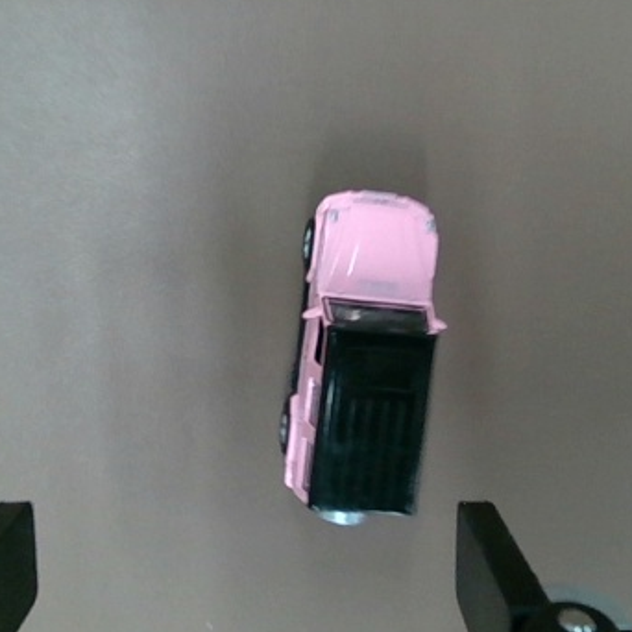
Find: distance between gripper tips and the pink jeep toy. [mm]
106
